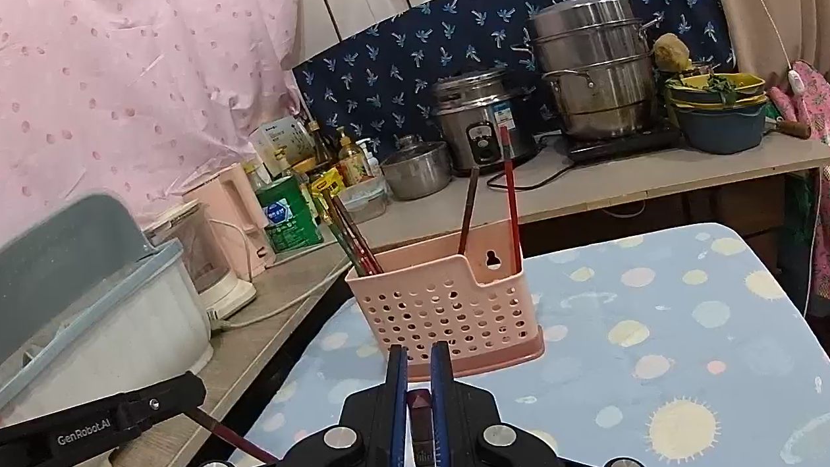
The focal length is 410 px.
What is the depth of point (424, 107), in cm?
128.3
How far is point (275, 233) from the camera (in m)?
0.926
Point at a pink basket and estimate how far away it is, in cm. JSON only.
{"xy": [434, 294], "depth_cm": 41.4}
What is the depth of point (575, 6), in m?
0.695
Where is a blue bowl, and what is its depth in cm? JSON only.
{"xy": [715, 130], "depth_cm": 63.4}
